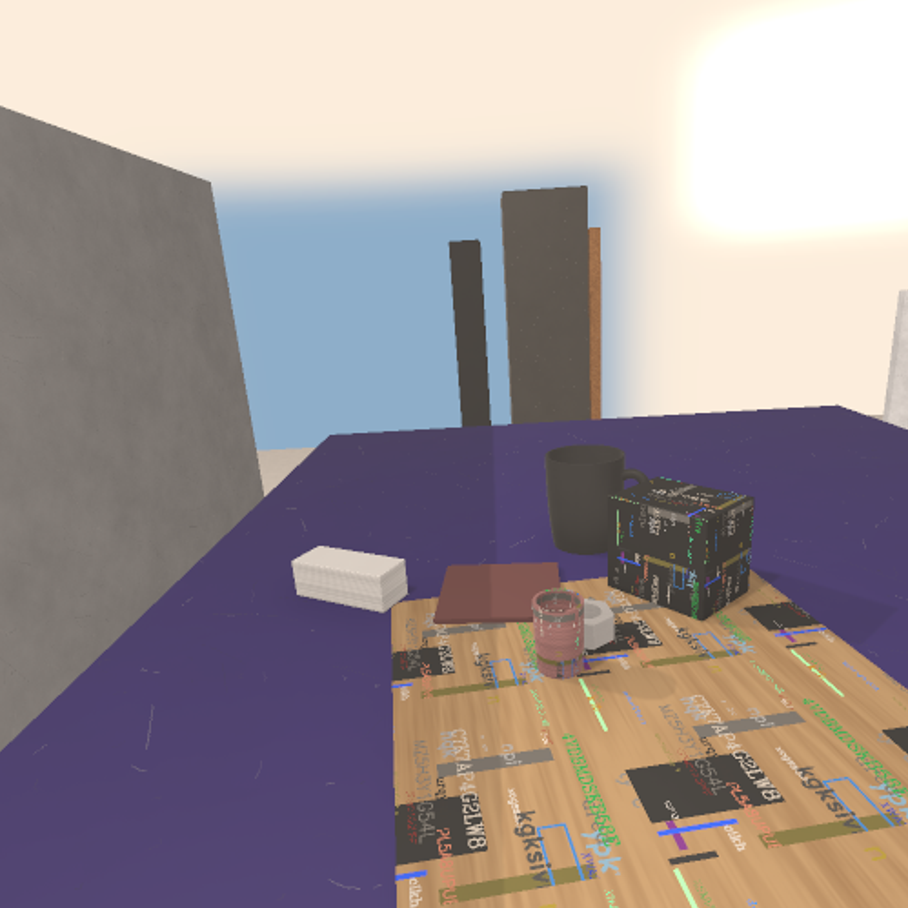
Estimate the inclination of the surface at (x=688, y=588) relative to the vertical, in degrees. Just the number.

0

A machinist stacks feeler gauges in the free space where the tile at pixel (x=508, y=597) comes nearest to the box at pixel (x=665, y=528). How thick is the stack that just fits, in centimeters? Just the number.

4.2

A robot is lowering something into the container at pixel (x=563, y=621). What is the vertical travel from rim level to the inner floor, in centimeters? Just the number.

4.4

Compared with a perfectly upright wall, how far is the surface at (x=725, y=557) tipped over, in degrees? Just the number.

0

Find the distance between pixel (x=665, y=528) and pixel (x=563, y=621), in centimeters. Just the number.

13.3

